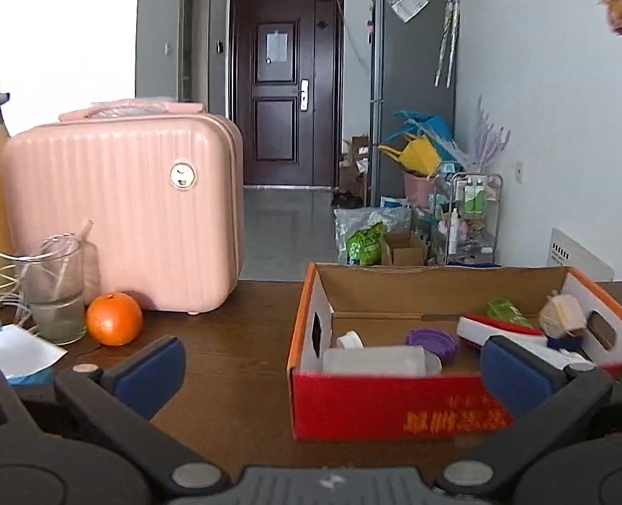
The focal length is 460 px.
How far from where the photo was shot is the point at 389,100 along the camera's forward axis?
2917 mm

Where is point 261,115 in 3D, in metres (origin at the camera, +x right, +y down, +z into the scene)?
(-0.524, -1.410, 4.665)

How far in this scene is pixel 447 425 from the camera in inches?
13.39

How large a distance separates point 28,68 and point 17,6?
1.531 feet

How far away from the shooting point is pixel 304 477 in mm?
60

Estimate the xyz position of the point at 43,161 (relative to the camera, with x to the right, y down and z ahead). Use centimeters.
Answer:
(-32.0, -10.4, 48.1)

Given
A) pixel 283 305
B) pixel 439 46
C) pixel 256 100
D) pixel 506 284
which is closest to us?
pixel 506 284

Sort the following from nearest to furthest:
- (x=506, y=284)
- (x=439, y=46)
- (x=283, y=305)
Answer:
(x=506, y=284) < (x=283, y=305) < (x=439, y=46)

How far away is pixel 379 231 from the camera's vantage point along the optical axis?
2.662 m

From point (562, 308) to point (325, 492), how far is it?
0.473 metres

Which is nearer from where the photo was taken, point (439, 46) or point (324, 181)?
point (439, 46)

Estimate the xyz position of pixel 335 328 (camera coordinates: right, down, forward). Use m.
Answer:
(0.028, 0.089, 0.534)

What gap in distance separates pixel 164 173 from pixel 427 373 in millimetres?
340

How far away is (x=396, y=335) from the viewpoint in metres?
0.518

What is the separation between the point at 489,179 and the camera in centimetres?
198.5

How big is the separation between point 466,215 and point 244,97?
3.318 meters

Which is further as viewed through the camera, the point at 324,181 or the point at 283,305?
the point at 324,181

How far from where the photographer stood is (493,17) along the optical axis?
2002 mm

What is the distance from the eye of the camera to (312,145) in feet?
15.535

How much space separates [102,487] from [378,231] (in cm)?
266.5

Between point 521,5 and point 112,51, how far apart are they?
7.385 feet

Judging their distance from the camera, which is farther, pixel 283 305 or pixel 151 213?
pixel 283 305

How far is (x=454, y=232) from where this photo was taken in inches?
81.29
